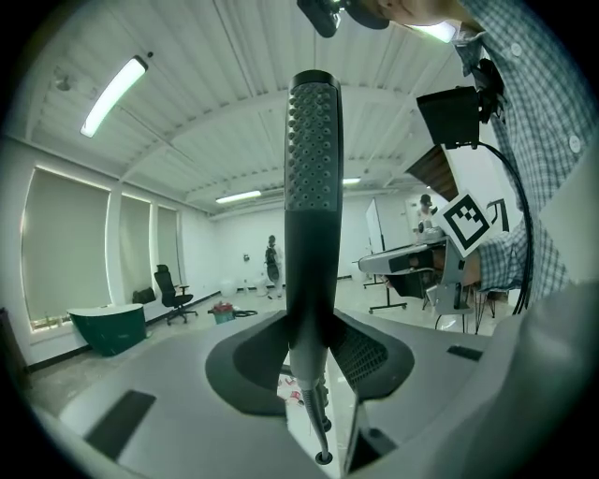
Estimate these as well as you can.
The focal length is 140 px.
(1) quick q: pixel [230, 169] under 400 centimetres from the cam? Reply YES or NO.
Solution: YES.
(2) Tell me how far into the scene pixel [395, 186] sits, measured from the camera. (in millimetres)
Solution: 3826 millimetres.
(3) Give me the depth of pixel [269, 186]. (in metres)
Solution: 3.708 metres.
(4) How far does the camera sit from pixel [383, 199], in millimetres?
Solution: 4349 millimetres.
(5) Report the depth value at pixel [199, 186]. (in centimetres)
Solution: 298.7 centimetres.
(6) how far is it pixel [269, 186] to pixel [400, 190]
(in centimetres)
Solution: 445.1 centimetres.
